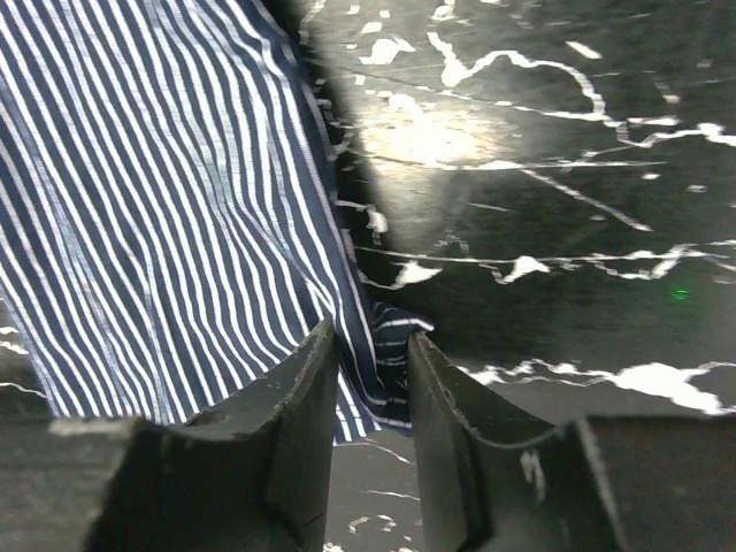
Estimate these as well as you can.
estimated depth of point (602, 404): 14 cm
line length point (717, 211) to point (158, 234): 17 cm
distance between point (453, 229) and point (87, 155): 13 cm
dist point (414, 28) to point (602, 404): 12 cm
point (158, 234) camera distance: 16 cm
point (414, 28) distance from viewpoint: 12 cm
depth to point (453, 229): 13 cm
